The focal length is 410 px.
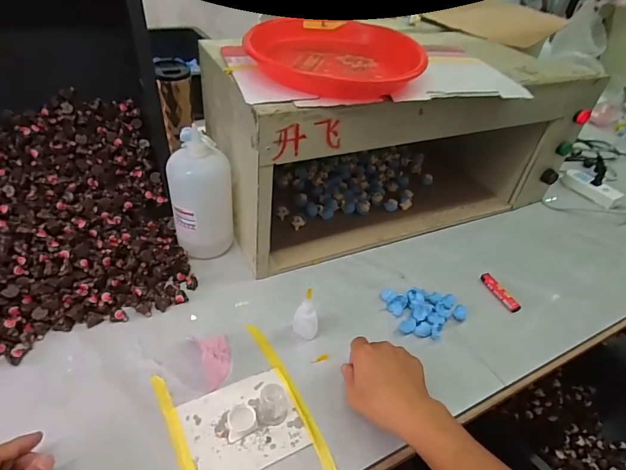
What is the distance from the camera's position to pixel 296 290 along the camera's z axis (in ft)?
2.085

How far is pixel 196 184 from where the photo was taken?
589 mm

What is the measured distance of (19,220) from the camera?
1.873ft

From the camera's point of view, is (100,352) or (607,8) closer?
(100,352)

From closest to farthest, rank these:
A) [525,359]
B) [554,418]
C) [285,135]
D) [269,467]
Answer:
[269,467] < [285,135] < [525,359] < [554,418]

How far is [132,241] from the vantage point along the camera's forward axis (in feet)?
2.048

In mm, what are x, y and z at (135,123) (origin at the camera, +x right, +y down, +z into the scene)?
(-303, -189, 692)

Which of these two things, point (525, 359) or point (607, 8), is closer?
point (525, 359)

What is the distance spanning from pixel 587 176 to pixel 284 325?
0.768m

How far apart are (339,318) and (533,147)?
501 mm

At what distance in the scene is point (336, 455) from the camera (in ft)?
1.527

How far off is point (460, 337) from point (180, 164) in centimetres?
48.0

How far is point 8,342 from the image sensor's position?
0.514m

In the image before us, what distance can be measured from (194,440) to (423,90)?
0.519m

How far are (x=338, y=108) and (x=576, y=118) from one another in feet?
1.614

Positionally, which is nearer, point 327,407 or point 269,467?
point 269,467

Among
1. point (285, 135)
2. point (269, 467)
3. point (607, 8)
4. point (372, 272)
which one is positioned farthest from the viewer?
point (607, 8)

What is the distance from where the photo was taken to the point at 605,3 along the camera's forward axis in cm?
126.2

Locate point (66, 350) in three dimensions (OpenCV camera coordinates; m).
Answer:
(-0.318, 0.149, 0.525)

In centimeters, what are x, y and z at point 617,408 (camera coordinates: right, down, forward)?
(70.5, 40.2, 94.1)

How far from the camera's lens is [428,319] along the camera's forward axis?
0.603 metres

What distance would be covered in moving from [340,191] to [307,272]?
0.214 metres

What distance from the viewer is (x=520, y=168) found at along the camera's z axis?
80.0 cm
